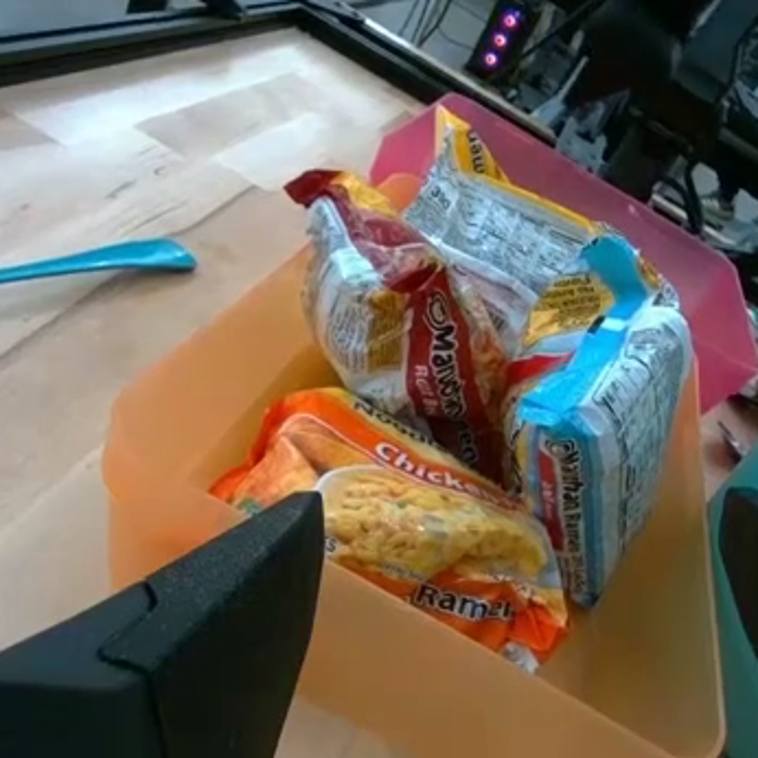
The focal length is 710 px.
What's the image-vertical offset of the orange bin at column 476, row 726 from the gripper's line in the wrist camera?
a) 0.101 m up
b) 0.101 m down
b

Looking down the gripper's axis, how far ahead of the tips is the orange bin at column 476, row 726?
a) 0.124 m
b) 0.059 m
b

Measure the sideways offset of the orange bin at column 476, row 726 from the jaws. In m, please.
0.006 m to the left

